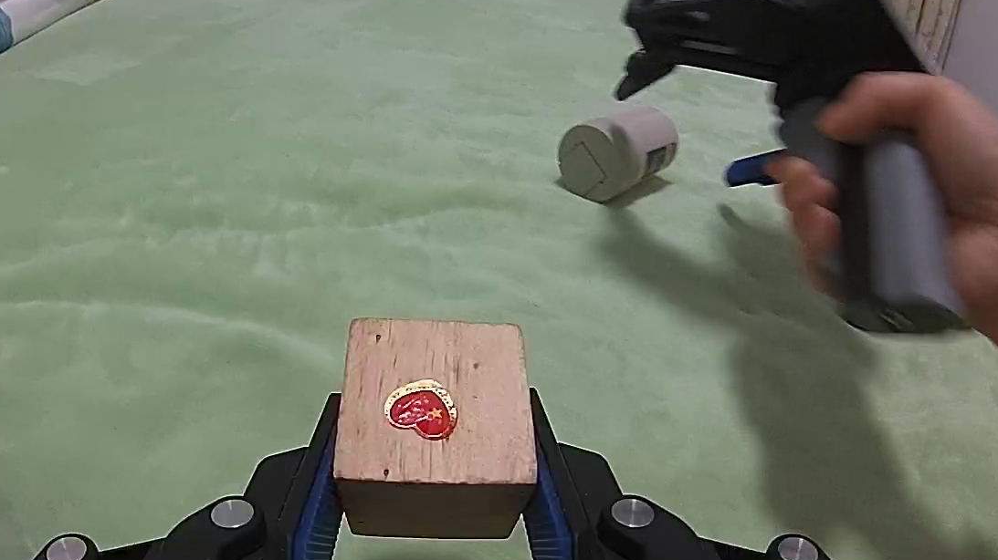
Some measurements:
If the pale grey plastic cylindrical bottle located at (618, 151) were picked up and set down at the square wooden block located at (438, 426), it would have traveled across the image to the left.
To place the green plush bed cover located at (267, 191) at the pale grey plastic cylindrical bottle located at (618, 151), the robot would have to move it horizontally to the right in the image.
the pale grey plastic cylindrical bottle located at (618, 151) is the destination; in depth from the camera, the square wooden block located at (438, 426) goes farther
